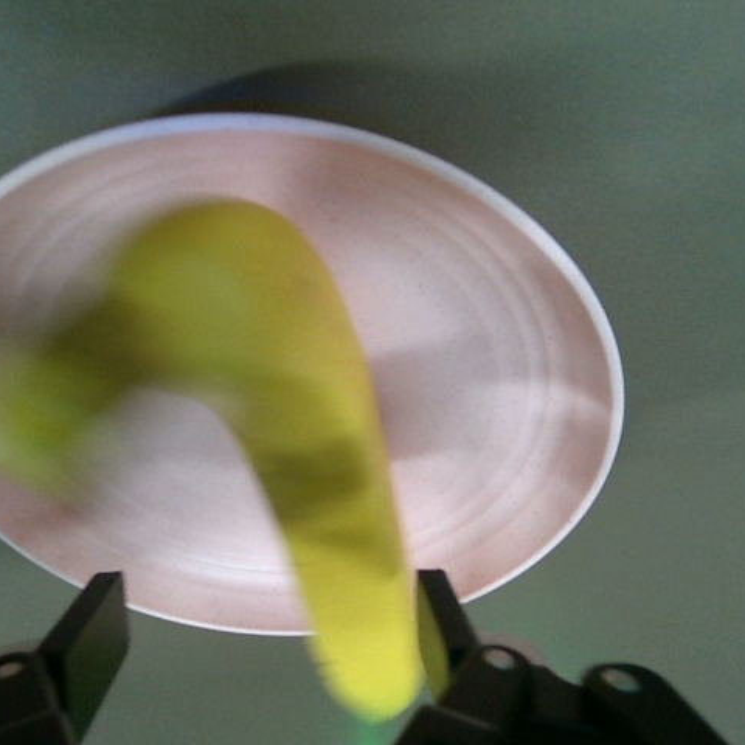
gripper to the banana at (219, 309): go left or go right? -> left
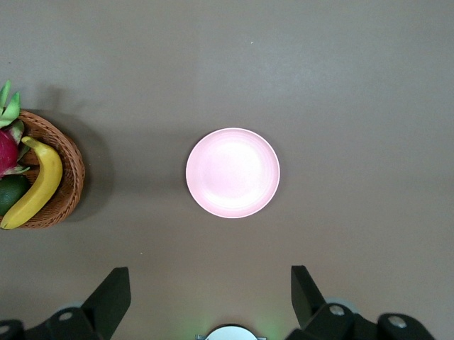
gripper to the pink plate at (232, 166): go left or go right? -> right
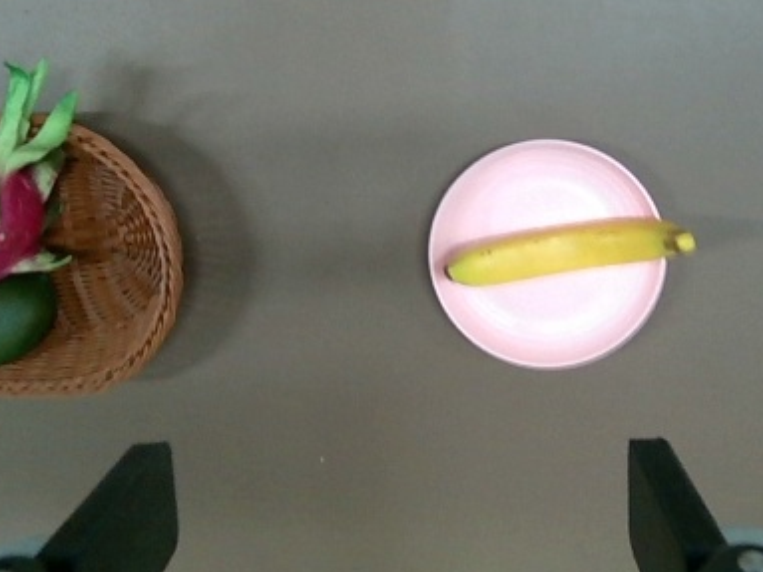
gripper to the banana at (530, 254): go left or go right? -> right
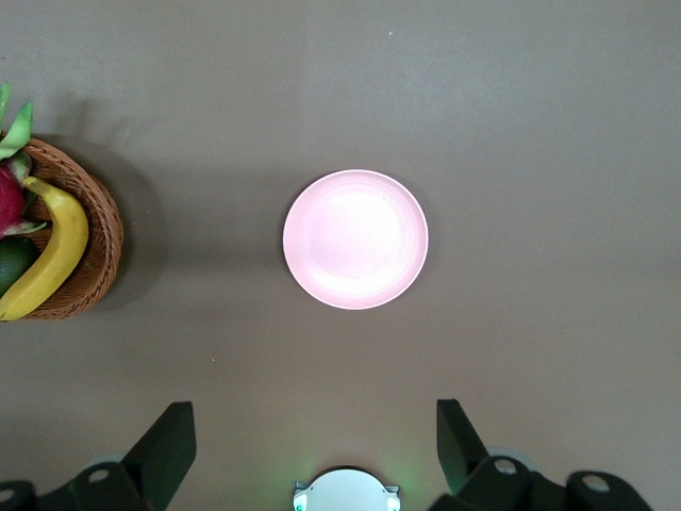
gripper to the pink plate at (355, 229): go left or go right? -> right
